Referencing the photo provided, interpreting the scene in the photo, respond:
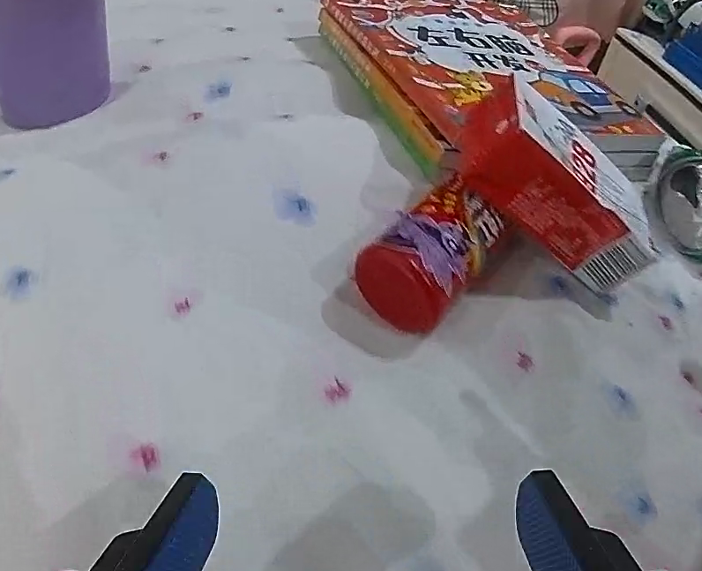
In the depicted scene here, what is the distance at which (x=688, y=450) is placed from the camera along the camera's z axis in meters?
0.17

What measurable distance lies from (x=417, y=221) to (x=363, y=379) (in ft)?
0.18

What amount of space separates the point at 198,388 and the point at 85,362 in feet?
0.13

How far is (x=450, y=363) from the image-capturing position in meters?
0.18

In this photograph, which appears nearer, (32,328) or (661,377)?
(32,328)

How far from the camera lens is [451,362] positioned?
7.02 inches

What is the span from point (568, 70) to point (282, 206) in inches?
8.76

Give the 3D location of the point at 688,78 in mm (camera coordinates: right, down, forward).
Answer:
(797, -519, 1056)

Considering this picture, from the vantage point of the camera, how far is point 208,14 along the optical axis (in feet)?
1.13

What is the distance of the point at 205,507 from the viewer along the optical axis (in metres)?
0.11

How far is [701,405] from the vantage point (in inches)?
7.22

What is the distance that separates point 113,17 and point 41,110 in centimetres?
14.9

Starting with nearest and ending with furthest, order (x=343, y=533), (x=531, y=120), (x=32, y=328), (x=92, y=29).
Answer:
(x=343, y=533), (x=32, y=328), (x=531, y=120), (x=92, y=29)

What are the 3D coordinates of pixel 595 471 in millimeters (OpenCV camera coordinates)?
(80, 59, 157)

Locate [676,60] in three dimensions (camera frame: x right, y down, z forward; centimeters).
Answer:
(78.6, -57.3, 108.0)

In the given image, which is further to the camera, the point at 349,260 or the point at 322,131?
the point at 322,131

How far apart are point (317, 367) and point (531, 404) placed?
72 mm

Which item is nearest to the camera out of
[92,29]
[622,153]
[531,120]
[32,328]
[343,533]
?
[343,533]

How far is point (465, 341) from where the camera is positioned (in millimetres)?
185

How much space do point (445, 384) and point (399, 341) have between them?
21mm

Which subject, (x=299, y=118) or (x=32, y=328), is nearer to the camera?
(x=32, y=328)

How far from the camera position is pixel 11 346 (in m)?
0.15

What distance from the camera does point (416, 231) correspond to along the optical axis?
18.0cm
